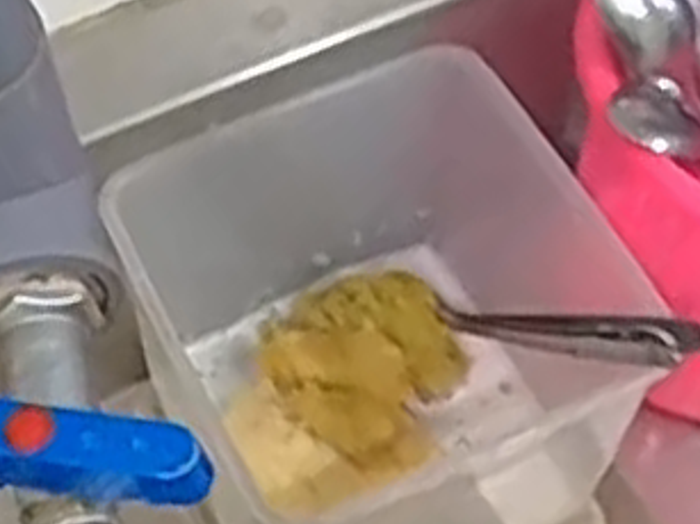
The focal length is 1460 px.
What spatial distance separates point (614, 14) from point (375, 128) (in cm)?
9.4

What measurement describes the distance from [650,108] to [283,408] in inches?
6.53

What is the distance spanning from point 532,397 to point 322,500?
0.294 feet

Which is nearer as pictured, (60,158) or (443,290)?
(60,158)

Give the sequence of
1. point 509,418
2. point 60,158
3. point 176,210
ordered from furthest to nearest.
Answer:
1. point 509,418
2. point 176,210
3. point 60,158

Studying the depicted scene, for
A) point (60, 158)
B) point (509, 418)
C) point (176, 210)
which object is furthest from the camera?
point (509, 418)

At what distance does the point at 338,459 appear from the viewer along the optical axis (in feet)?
1.693

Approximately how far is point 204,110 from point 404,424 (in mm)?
139

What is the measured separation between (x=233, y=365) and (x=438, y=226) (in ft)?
0.313

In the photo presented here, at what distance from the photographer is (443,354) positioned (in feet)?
1.769

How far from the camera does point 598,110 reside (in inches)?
18.70

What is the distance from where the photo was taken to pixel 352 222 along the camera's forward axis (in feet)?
1.820

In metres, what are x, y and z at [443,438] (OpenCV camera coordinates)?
(0.034, 0.064, 0.535)

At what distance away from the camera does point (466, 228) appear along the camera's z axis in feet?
1.826

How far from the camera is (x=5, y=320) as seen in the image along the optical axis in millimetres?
254

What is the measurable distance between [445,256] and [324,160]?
7.6 centimetres

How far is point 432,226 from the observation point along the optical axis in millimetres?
568

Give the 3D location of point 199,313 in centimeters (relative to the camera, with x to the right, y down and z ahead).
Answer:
(-5.6, 1.9, 54.3)

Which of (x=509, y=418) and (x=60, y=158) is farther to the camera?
(x=509, y=418)

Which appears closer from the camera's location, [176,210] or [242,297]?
[176,210]

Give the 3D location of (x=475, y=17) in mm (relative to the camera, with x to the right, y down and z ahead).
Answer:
(41, -81, 495)

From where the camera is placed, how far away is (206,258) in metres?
0.522

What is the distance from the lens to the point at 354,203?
1.802 ft
